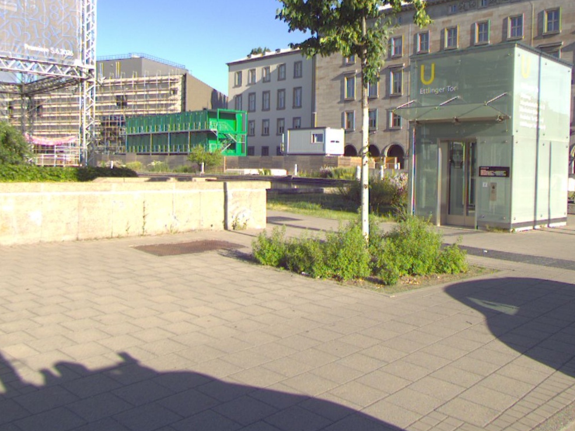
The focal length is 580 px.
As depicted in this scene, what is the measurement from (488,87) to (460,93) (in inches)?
26.4

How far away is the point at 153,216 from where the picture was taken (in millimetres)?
10324

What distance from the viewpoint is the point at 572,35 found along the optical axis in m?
54.6

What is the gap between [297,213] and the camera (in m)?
15.6

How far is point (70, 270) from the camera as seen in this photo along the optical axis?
6.91m

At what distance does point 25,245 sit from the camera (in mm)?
8527

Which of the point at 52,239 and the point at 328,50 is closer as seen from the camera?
the point at 328,50

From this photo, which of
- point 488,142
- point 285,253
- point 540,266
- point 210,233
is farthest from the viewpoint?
point 488,142

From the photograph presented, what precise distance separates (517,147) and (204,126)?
65.2 metres

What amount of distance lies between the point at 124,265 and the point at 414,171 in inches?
379

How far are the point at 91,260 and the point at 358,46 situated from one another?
4789mm

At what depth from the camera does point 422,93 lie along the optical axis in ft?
49.4

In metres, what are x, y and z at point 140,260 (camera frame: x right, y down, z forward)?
(-1.97, 0.57, 7.72)

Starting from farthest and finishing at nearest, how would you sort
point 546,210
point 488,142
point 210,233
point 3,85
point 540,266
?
point 3,85, point 546,210, point 488,142, point 210,233, point 540,266

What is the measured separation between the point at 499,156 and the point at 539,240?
2667 mm

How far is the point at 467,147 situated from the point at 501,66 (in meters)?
2.09

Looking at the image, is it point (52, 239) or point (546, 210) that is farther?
point (546, 210)

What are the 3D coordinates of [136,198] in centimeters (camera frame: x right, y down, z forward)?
(-266, -30, 1006)

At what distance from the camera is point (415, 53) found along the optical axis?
15.0 meters

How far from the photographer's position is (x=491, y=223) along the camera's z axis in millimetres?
13937

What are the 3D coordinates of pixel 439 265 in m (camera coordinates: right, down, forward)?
(2.09, 0.65, 8.17)

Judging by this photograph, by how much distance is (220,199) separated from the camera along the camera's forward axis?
11.4 m

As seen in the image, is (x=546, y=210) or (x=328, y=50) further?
(x=546, y=210)
